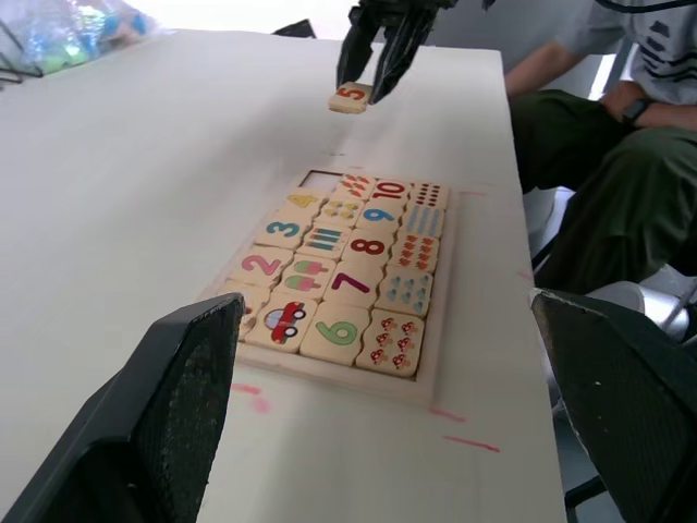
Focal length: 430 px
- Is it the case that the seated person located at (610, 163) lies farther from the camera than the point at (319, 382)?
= Yes
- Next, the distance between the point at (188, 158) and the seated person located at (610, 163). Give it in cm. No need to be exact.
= 73
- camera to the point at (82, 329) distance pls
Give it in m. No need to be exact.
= 0.22
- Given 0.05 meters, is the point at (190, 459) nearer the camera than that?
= No
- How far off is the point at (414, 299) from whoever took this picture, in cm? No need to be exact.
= 24
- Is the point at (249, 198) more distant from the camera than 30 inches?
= No
